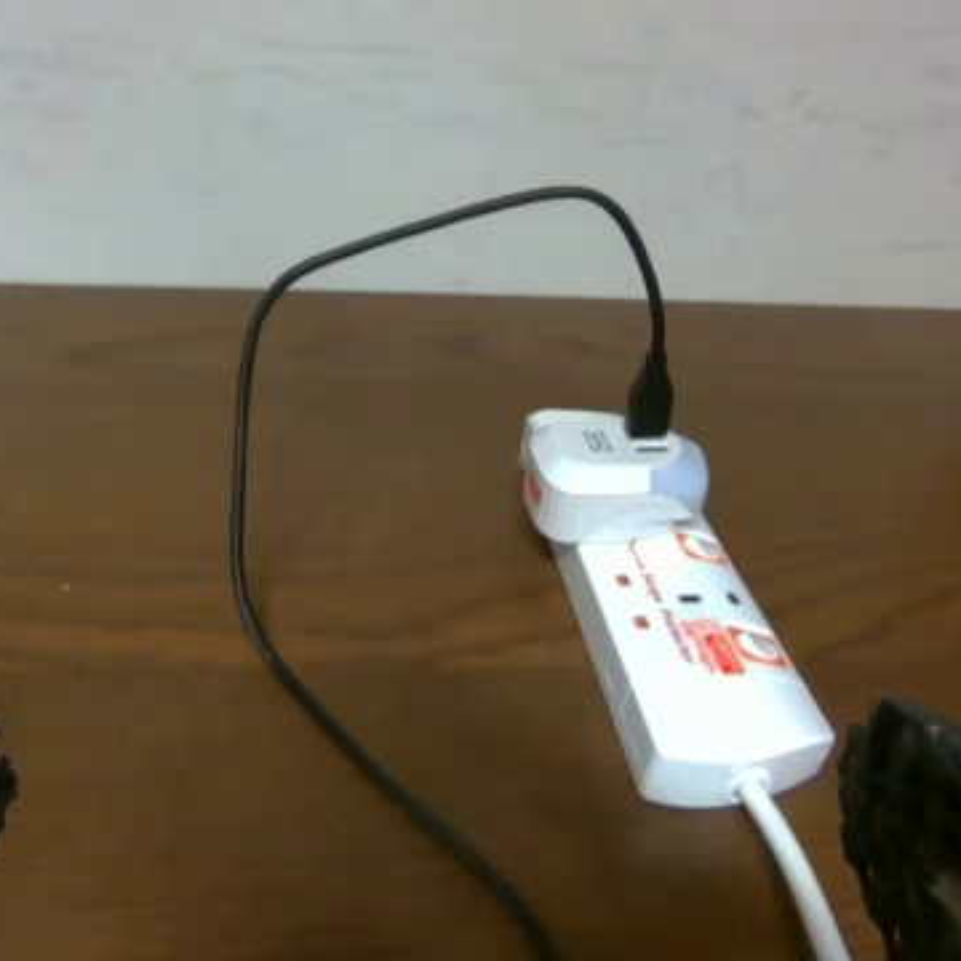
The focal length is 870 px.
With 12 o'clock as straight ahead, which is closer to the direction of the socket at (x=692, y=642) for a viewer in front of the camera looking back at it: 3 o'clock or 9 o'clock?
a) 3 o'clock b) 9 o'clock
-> b)
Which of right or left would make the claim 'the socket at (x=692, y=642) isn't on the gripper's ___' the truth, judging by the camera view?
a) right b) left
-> b)
